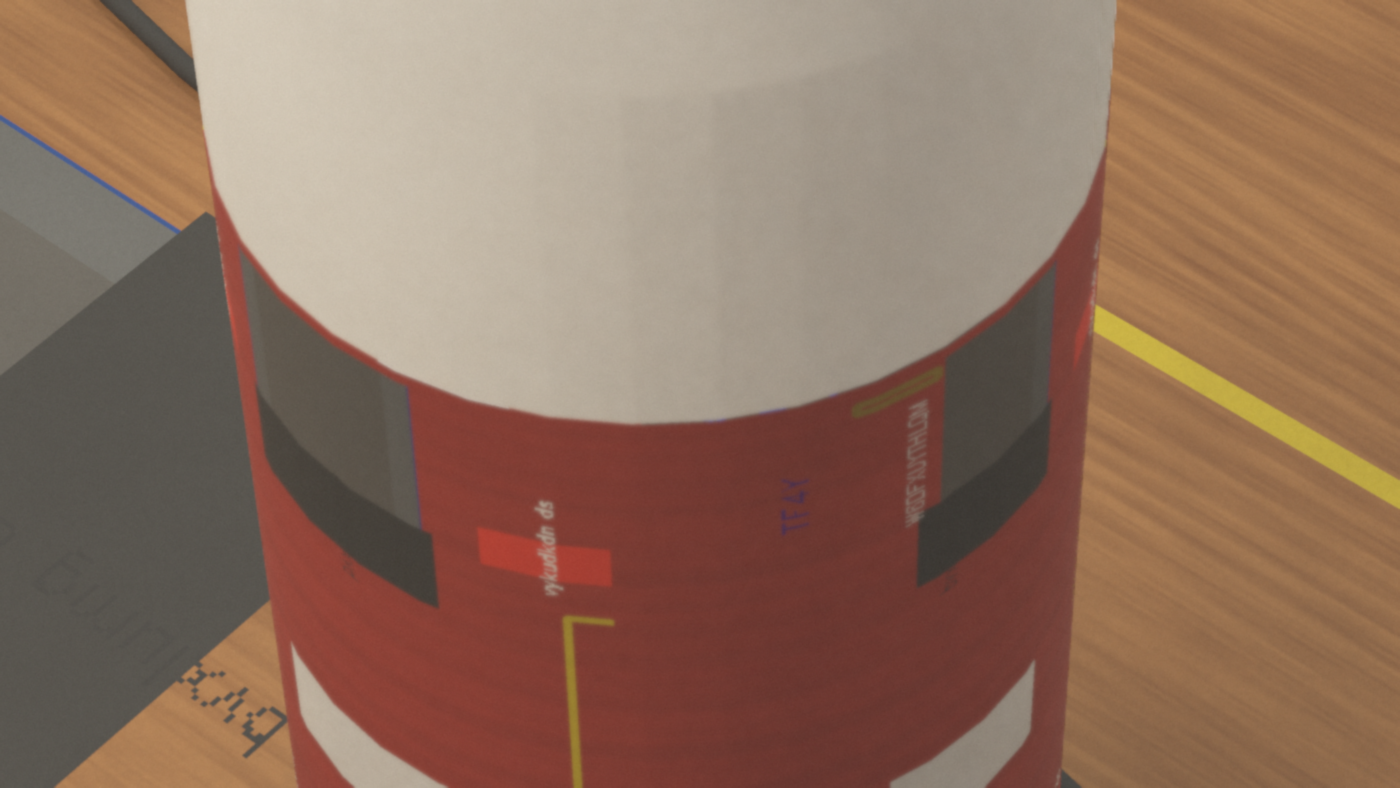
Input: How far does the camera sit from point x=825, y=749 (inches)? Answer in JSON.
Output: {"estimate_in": 15.1}
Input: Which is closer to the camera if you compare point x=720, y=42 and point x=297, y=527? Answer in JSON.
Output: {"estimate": "point x=720, y=42"}
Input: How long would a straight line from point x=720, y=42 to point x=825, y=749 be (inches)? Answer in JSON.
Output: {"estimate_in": 3.4}
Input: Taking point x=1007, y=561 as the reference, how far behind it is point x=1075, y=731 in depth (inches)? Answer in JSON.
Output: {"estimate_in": 5.2}
